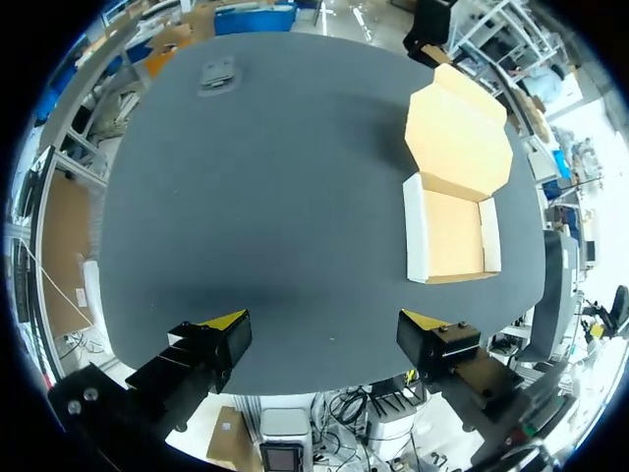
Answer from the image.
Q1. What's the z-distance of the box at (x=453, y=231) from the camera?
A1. 0.303 meters

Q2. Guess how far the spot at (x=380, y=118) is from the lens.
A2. 0.296 meters

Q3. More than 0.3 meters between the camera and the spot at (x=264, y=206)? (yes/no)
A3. no

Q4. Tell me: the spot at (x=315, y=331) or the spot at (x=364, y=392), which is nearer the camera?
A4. the spot at (x=315, y=331)

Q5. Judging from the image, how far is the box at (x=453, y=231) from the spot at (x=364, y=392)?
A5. 0.993 meters

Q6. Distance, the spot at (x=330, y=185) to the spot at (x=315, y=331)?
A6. 0.188 meters

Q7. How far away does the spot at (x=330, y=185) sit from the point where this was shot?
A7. 0.263 meters

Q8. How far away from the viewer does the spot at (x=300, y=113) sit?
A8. 0.267 meters

